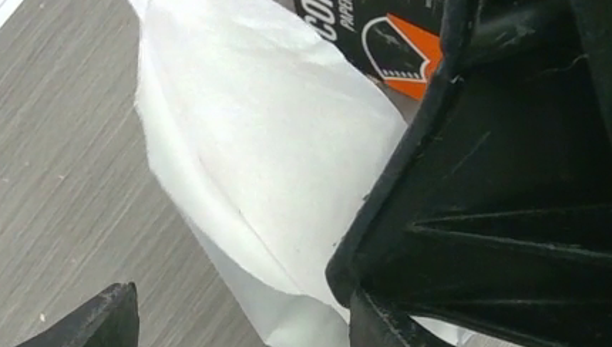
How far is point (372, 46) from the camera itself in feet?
1.405

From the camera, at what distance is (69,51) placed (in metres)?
0.515

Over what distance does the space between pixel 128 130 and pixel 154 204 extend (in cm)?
6.7

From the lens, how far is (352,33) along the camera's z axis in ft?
1.412

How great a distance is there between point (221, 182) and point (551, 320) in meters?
0.079

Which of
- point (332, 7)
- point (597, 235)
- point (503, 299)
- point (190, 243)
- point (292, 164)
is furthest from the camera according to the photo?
point (190, 243)

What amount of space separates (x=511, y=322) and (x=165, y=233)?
358 mm

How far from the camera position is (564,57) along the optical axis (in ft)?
0.315

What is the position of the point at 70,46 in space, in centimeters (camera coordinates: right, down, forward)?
(-20.1, -10.8, 51.7)

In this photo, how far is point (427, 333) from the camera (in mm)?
109

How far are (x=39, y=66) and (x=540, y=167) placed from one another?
49.3 centimetres

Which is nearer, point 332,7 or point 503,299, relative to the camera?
point 503,299

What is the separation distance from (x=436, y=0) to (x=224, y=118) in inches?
8.78

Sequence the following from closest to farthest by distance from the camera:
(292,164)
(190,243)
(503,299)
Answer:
1. (503,299)
2. (292,164)
3. (190,243)

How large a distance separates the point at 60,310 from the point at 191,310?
104 millimetres

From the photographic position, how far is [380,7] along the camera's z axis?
0.380 meters

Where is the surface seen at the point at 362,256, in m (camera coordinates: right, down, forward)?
(0.012, 0.019, 0.139)

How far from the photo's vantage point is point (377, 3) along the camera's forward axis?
37.7cm

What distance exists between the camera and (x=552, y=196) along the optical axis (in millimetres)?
112

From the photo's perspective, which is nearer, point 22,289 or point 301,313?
point 301,313

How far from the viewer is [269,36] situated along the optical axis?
0.155m

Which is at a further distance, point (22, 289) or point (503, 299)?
point (22, 289)

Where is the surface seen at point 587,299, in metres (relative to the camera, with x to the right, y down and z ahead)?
(0.053, 0.024, 0.119)
